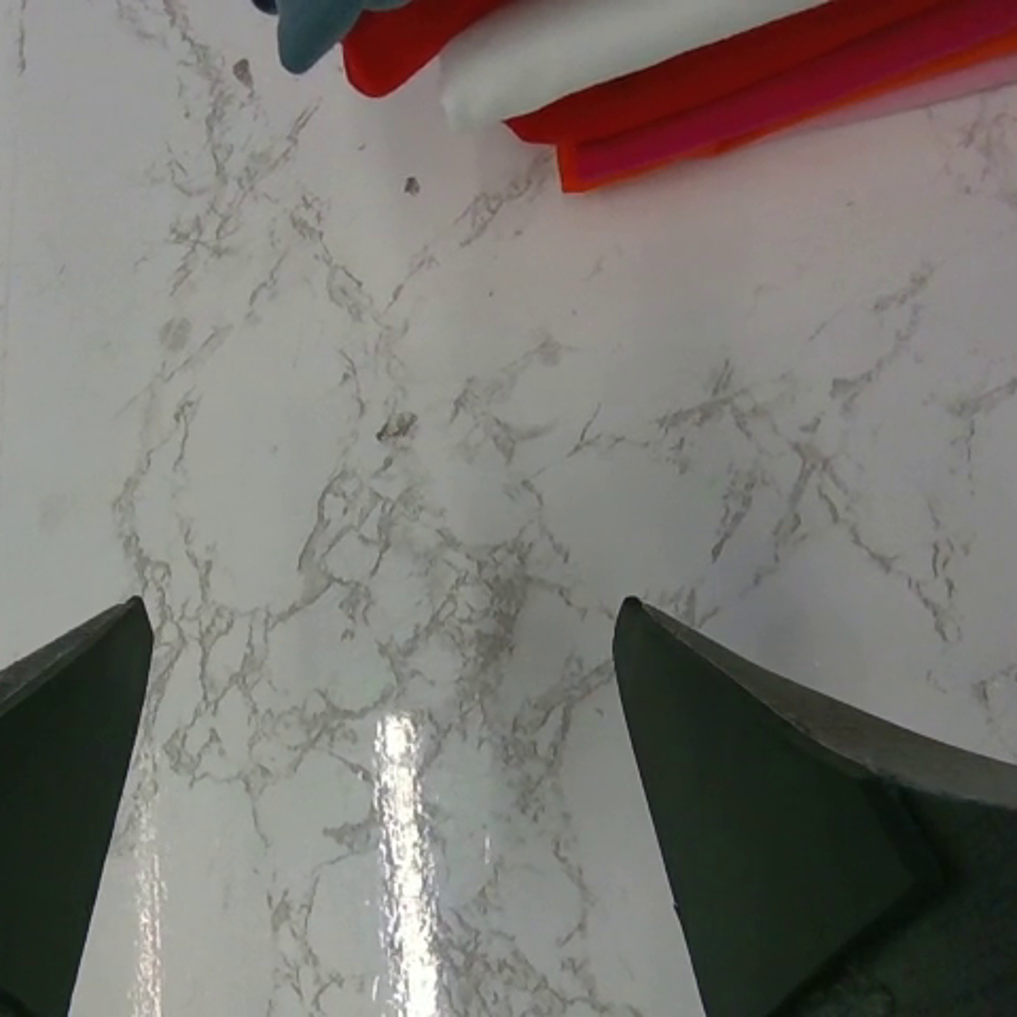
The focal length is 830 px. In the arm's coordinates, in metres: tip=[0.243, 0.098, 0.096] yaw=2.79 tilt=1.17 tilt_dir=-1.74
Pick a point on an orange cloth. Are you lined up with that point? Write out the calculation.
Orange cloth: pixel (1013, 43)
Spot straight below the gripper: (501, 664)
Error right in the picture ≈ 0.137 m
Error up in the picture ≈ 0.142 m
Picture right, in the arm's axes = (cos(yaw), sin(yaw)) = (cos(2.79), sin(2.79)) = (-0.939, 0.344)
Picture up, in the arm's axes = (-sin(yaw), cos(yaw)) = (-0.344, -0.939)
Move = error right × picture right + error up × picture up = 0.137 × (-0.939, 0.344) + 0.142 × (-0.344, -0.939) = (-0.177, -0.086) m
Target = tip + move = (0.243, 0.098) + (-0.177, -0.086) = (0.066, 0.012) m
Length of the move = √((-0.177)² + (-0.086)²) = 0.197 m
Lined up (within 0.02 m)? 0.197 ≥ 0.02, so no
